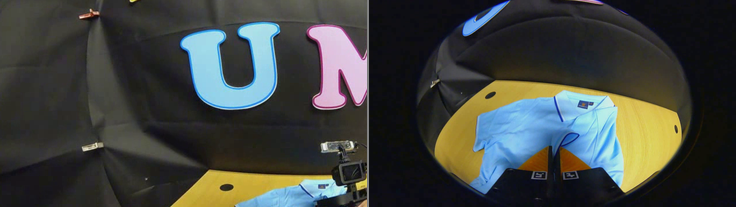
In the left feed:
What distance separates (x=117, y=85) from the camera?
0.779 meters

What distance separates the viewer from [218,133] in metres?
0.691

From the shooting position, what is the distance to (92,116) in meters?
0.714

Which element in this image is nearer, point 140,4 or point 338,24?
point 338,24

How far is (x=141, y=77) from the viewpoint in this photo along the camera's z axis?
752 mm

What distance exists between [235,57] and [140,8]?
1.571ft

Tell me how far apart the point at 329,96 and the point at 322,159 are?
0.927ft

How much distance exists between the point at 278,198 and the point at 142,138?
62.5cm

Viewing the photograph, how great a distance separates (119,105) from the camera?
0.785m

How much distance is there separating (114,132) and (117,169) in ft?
0.593

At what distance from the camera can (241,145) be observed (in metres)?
0.667

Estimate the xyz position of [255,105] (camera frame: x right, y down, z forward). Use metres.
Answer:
(0.234, 0.003, 0.579)

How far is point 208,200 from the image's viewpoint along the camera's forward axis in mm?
571

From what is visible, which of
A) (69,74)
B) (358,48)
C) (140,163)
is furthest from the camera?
(140,163)

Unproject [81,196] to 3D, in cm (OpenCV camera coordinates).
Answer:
(-44.4, 39.3, 58.9)

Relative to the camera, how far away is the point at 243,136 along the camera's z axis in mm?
645

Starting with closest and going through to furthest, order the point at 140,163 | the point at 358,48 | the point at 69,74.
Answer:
1. the point at 358,48
2. the point at 69,74
3. the point at 140,163

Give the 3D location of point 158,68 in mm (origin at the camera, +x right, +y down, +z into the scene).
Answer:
(-99, -155, 707)

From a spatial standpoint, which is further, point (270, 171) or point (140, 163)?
point (140, 163)

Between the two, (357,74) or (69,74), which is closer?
(357,74)

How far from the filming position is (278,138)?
58.3cm

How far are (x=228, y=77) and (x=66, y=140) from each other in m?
0.649

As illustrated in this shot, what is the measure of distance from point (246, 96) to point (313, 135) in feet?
0.937
